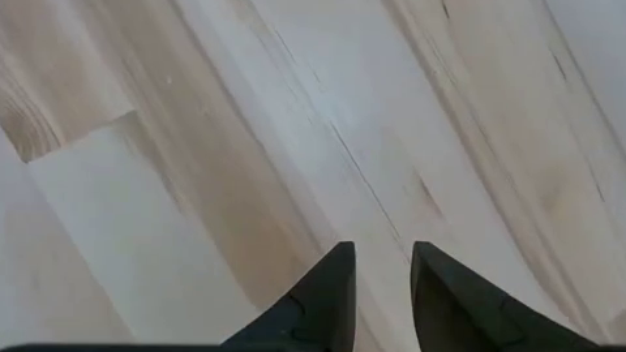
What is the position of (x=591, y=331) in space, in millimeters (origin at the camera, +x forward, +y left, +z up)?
(183, -128, -72)

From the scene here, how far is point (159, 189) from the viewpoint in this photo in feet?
0.55

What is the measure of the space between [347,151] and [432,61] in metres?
0.06

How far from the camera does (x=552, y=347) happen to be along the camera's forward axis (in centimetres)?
5.5

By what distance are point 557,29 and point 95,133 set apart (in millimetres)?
205

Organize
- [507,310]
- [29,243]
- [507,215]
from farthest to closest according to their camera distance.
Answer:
[507,215] > [29,243] > [507,310]

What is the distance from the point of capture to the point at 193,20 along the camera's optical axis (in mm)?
174

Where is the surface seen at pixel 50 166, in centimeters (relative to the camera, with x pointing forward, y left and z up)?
(16.4, 9.7, 0.3)

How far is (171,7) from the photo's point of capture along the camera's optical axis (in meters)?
0.17

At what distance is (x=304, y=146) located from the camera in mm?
175

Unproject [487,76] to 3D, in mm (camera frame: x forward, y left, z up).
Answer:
(186, -79, 45)

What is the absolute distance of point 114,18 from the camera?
17.1 cm

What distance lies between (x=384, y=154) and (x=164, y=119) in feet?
0.29

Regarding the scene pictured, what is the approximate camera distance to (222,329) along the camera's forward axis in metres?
0.17

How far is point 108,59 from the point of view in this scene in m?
0.17

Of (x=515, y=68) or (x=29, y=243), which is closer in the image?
(x=29, y=243)

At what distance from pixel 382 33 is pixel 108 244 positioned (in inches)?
5.48

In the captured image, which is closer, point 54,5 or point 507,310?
point 507,310

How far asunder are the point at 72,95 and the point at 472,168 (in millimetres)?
164

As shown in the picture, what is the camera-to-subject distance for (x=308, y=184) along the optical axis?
17.4cm

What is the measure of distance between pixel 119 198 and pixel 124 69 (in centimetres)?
5.0

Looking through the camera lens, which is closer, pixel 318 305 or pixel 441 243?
pixel 318 305

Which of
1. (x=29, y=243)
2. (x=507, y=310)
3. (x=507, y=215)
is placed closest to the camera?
(x=507, y=310)
